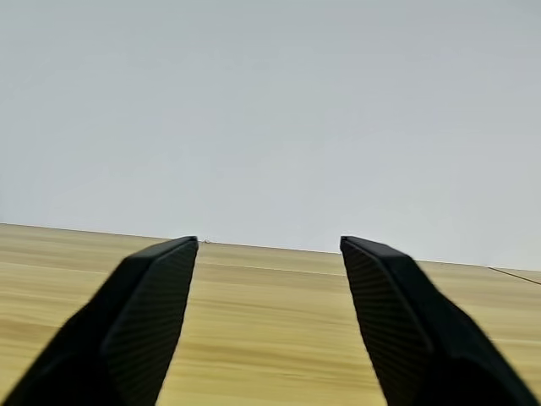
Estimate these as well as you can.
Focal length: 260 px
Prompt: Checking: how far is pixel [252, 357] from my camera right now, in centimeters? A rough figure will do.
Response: 26 cm

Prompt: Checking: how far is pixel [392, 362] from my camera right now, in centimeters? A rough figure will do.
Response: 7 cm

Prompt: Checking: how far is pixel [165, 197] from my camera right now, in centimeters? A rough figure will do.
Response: 72 cm

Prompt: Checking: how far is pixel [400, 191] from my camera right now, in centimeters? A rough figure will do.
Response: 67 cm

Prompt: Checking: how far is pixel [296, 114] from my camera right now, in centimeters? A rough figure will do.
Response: 65 cm

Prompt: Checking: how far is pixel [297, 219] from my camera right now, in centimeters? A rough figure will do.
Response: 71 cm

